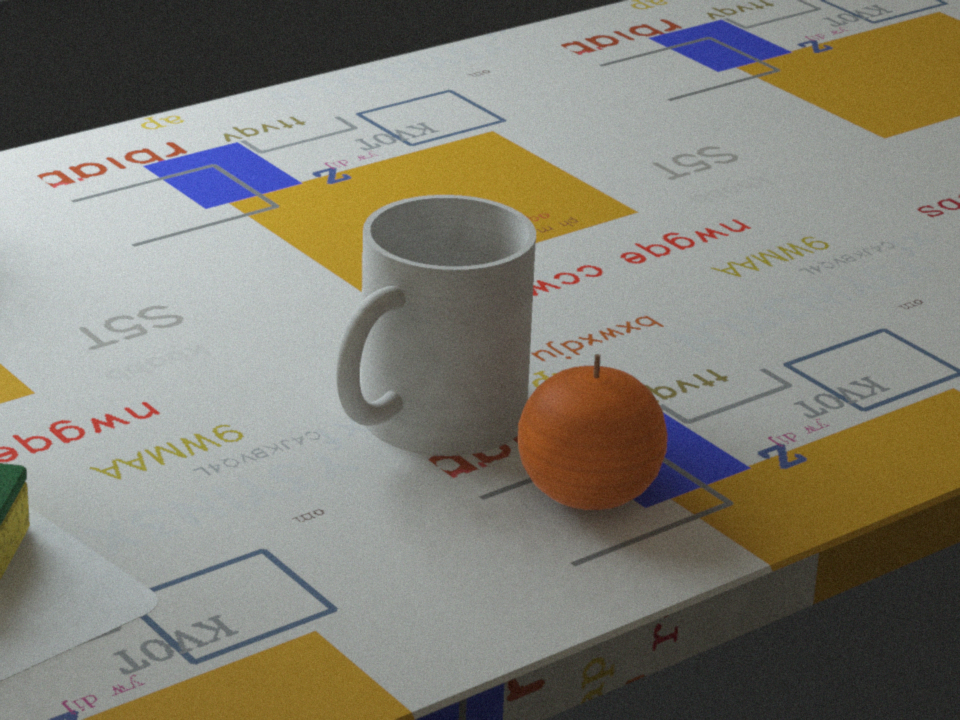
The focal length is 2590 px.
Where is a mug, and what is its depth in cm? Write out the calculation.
Location: (441, 325)
Opposite edges: (428, 454), (441, 195)
Span in the image = sqrt((441 - 428)^2 + (454 - 195)^2) = 259 px
Actual span ≈ 11.5 cm
Distance = focal length * actual span / span in the image = 2590 * 11.5 / 259 = 115.0 cm
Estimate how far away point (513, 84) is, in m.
1.489
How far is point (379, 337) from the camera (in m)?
1.104
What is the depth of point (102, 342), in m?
1.196
